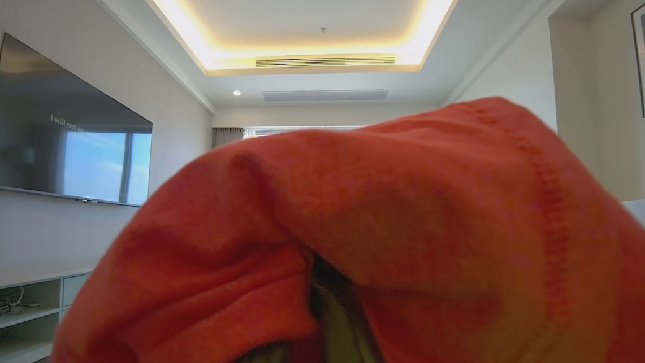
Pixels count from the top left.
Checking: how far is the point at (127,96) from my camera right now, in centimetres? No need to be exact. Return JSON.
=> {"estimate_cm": 207}
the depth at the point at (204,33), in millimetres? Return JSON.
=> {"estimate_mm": 2522}
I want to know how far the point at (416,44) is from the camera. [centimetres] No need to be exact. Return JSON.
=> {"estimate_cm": 266}
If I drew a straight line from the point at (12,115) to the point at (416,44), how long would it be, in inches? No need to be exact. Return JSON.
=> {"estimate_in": 108}
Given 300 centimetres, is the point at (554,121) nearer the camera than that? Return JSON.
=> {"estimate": true}
